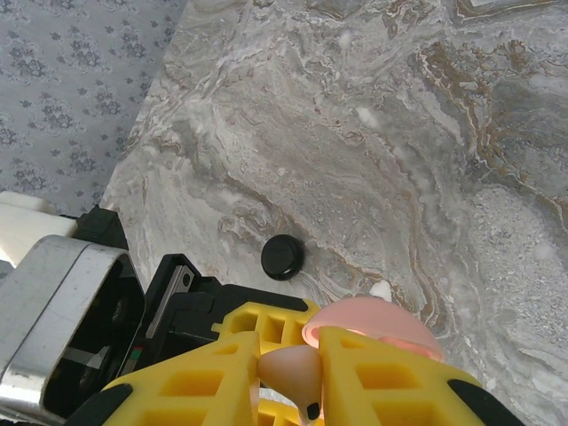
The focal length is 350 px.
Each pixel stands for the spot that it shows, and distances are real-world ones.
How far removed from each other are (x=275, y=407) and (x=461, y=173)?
259 millimetres

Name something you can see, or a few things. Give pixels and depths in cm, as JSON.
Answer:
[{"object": "black round disc", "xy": [282, 257], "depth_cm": 35.9}, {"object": "marble table", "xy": [427, 133], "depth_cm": 32.7}]

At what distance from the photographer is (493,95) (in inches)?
11.88

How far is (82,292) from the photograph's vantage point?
0.299 ft

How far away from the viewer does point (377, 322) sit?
115 millimetres

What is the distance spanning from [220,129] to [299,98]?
0.423ft

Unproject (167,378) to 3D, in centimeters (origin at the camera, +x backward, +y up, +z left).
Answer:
(-6.7, -3.2, 2.3)

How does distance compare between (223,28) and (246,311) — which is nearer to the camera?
(246,311)

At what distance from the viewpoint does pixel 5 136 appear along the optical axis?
1.761 feet

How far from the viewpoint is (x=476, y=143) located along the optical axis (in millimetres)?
300

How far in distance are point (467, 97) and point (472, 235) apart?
128 millimetres

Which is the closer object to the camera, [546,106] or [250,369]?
[250,369]

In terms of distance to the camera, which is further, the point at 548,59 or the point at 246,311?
the point at 548,59

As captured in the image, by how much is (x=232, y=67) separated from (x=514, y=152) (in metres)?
0.385

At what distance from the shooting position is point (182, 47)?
1.950ft

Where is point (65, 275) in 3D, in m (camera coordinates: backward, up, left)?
(-0.092, -0.017, 0.059)

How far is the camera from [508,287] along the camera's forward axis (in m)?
0.264

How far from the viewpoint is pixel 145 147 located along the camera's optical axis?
1.912 feet
